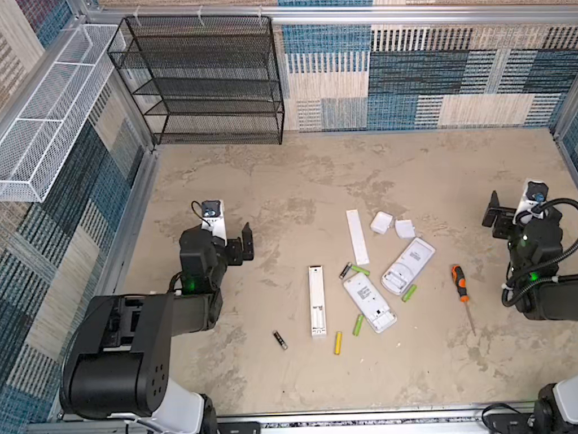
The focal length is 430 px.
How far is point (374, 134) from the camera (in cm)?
126.8
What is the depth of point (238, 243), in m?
0.85
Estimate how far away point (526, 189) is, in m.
0.81
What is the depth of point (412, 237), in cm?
101.0
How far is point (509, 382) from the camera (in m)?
0.82
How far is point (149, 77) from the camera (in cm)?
108.3
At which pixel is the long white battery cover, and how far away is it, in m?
(354, 220), 1.052 m
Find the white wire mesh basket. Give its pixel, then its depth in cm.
(37, 138), 75.0 cm
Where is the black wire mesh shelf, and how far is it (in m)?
(189, 78), 1.122 m
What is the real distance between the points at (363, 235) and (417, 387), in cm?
34.3
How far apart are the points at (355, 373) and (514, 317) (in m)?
0.35
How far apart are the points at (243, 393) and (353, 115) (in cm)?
76.3
